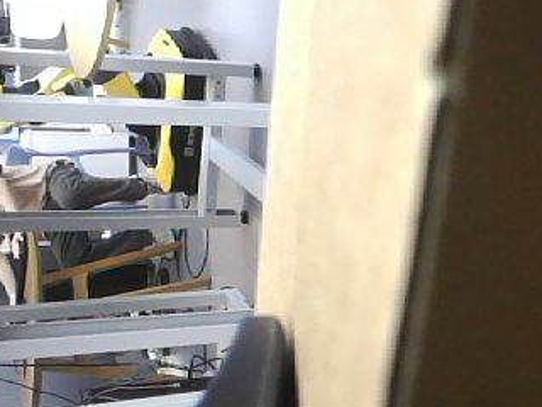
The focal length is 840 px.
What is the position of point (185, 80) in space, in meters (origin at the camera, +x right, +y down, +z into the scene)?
(-0.321, -0.463, 3.133)

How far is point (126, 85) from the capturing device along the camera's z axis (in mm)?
3322

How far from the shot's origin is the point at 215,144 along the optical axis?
2777 millimetres

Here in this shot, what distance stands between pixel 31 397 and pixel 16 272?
0.85 metres

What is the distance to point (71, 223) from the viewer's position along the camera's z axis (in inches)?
111.43

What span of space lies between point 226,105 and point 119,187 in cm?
162.9

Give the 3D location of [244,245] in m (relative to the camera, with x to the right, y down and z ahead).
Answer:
(-0.090, 0.142, 2.891)

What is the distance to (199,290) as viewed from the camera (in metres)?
3.07

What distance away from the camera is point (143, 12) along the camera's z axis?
4244mm

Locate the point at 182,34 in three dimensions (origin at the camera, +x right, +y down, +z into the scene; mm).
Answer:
(-361, -687, 3384)

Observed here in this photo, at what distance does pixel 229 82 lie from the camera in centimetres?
303.1

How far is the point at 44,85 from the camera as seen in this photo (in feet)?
10.61

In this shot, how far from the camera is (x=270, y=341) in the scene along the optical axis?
4.21 inches

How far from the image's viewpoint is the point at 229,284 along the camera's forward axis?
3043mm
